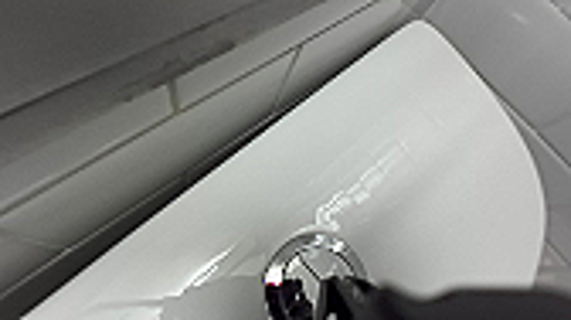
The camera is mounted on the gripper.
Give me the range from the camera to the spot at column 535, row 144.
28.5 cm.
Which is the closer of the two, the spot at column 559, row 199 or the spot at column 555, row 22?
The spot at column 555, row 22.
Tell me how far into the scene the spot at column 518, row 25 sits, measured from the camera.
24.7 cm.
